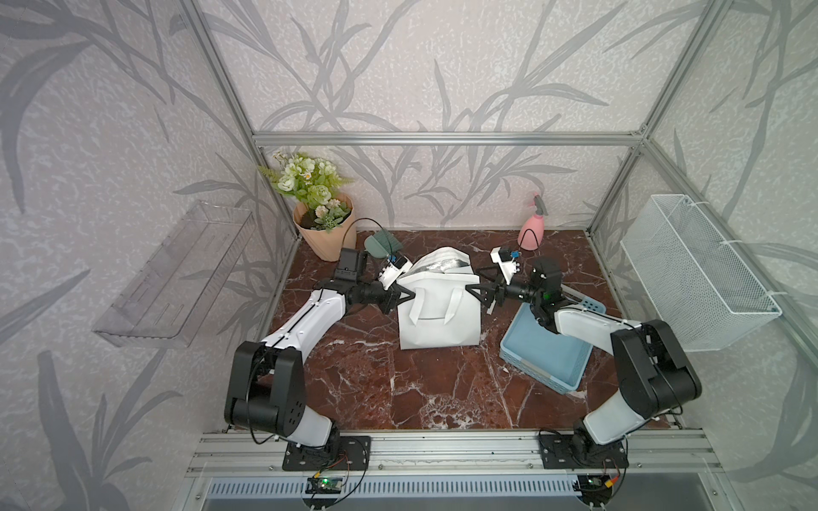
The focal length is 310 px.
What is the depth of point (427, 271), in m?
0.841
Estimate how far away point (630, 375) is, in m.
0.476
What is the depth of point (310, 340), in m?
0.525
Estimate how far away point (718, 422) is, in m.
0.742
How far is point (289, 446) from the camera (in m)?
0.754
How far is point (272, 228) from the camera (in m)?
1.127
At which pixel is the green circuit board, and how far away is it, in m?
(315, 485), 0.714 m
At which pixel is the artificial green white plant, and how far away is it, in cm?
(324, 211), 101.2 cm
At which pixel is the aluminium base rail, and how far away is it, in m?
(410, 467), 0.741 m
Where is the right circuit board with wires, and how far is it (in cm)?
(598, 487), 72.6 cm
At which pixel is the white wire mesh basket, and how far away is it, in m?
(694, 280), 0.649 m
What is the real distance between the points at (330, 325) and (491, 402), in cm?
49.9
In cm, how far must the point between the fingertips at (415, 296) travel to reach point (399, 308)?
5.4
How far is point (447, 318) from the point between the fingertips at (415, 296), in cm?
10.6
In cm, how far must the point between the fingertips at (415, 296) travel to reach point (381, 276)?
12.3
